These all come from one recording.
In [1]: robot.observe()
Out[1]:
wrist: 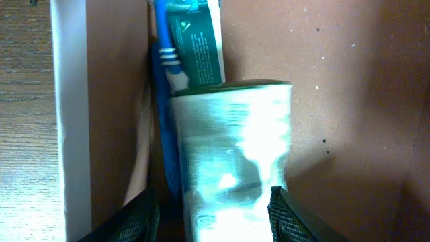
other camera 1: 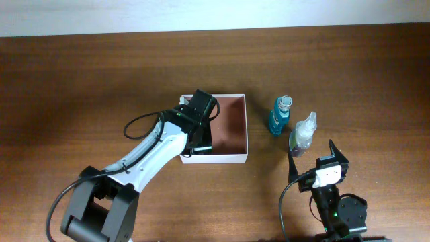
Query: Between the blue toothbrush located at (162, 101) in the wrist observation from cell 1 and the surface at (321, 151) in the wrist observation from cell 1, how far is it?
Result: 4.5 inches
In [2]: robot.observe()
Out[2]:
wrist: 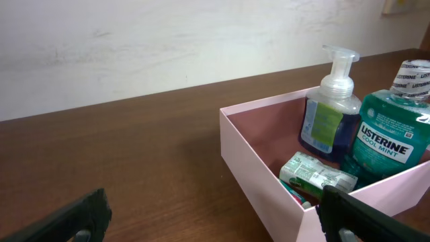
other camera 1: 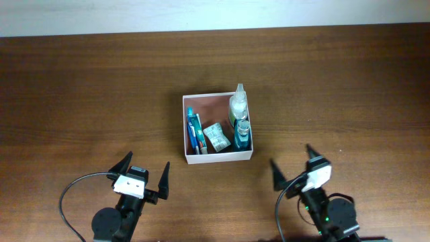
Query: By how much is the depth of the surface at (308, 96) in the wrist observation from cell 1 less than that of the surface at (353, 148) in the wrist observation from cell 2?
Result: 5.8 inches
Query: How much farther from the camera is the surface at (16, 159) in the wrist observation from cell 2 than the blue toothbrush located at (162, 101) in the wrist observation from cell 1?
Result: 10.8 inches
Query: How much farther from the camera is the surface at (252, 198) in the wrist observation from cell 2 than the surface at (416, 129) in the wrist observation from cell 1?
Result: 5.1 inches
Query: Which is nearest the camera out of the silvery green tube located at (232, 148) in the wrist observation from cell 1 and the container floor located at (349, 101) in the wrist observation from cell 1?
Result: The silvery green tube
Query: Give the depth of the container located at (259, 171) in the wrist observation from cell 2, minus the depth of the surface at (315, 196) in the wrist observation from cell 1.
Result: 3.1 inches
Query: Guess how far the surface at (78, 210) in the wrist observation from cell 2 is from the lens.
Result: 2.9 inches
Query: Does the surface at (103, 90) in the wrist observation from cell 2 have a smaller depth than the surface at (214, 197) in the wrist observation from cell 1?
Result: No
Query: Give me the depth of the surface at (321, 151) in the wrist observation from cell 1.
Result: 6.1 inches
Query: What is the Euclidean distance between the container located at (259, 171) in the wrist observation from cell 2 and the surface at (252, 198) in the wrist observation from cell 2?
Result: 2.5 inches
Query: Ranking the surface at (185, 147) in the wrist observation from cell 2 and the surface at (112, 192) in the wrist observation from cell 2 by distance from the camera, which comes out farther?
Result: The surface at (185, 147) in the wrist observation from cell 2
